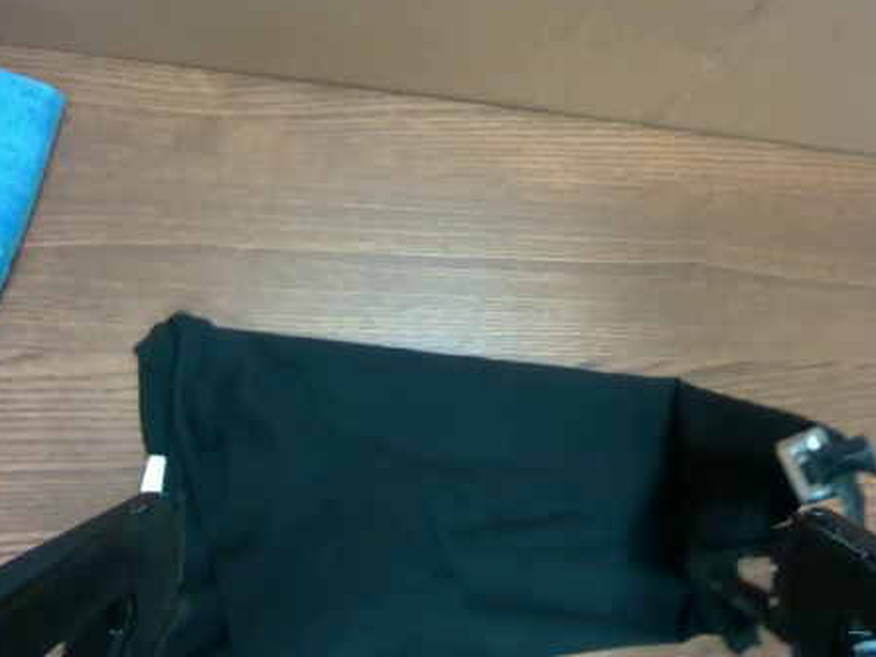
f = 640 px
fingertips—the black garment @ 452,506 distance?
About 16.6 inches straight-line.
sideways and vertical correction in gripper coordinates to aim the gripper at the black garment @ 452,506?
Go 1.1 inches left and 11.3 inches down.
